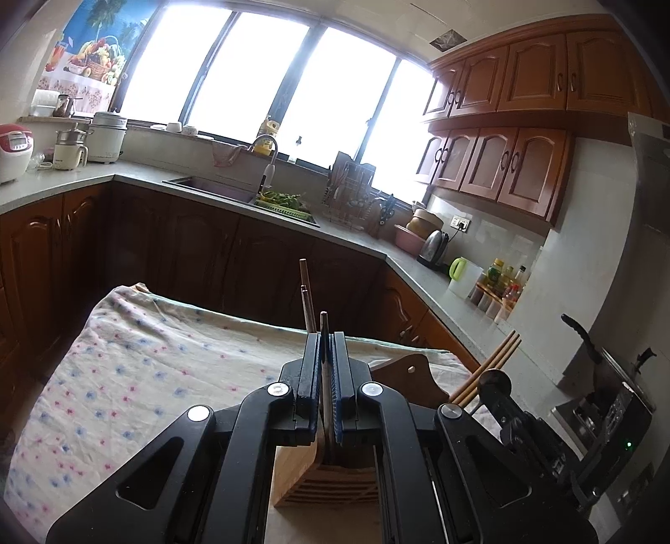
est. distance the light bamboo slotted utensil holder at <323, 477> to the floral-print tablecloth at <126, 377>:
260 mm.
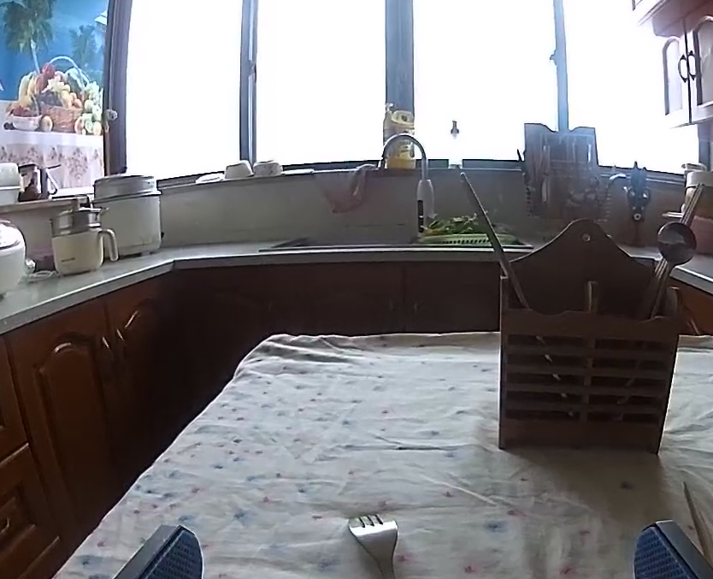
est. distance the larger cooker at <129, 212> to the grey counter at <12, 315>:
943 mm.
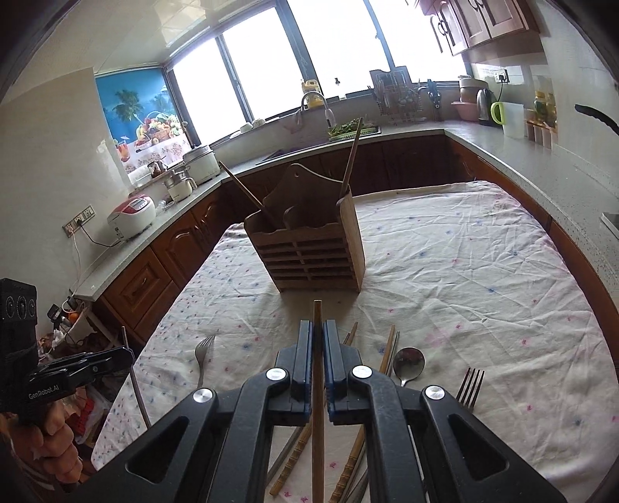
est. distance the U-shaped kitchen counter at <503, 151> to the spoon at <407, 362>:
755 mm.
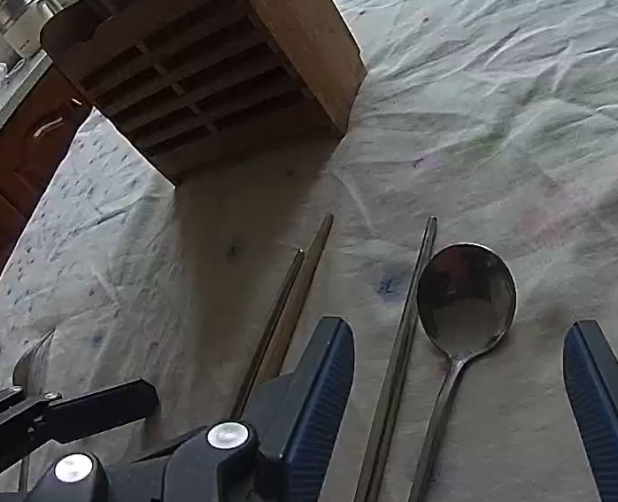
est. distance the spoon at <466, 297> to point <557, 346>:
33 mm.
